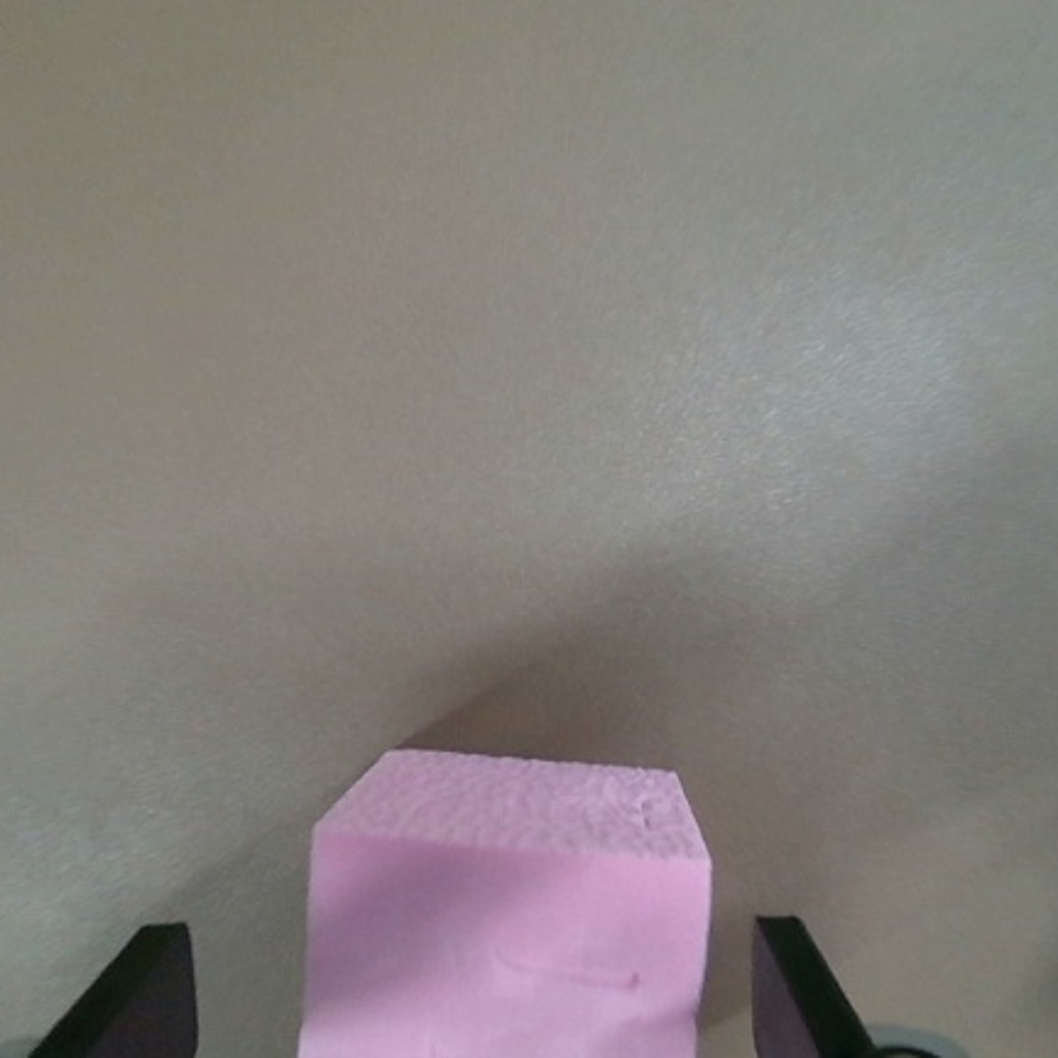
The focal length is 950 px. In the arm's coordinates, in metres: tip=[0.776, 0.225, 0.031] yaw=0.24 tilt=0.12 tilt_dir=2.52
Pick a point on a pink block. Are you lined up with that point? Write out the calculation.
Pink block: pixel (513, 907)
Going straight down, the gripper lands at: (474, 936)
Error right in the image ≈ 0.010 m
Error up in the image ≈ 0.014 m
Image right, in the arm's axes = (cos(yaw), sin(yaw)) = (cos(0.24), sin(0.24)) = (0.971, 0.238)
Image up, in the arm's axes = (-sin(yaw), cos(yaw)) = (-0.238, 0.971)
Move = error right × image right + error up × image up = 0.010 × (0.971, 0.238) + 0.014 × (-0.238, 0.971) = (0.006, 0.016) m
New position = tip + move = (0.776, 0.225) + (0.006, 0.016) = (0.782, 0.241) m
Distance to move = √(0.006² + 0.016²) = 0.017 m
Lined up (within 0.02 m)? 0.017 < 0.02, so yes
